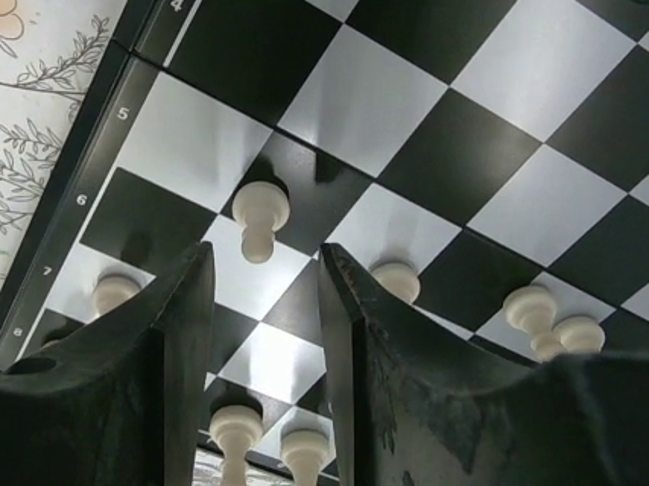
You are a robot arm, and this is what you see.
<question>Say the robot moves its gripper 4cm forward in the direction it's pointing. Would the fingertips end up past where they'd be level with the cream-white pawn at (260, 207)?</question>
<answer>yes</answer>
<question>Would the white pawn at (237, 424) be close enough for the gripper if its fingertips can move just 3.8cm?</question>
<answer>no</answer>
<question>Within the camera frame, is the cream-white pawn at (260, 207) situated up or down from the white pawn at (237, 424)?</question>
<answer>up</answer>
